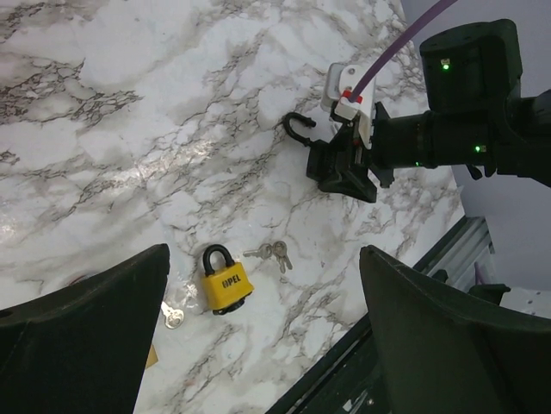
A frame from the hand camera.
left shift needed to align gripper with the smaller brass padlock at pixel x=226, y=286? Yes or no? yes
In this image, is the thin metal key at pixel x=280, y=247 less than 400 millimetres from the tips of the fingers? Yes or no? yes
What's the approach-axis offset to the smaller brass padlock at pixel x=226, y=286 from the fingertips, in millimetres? 82
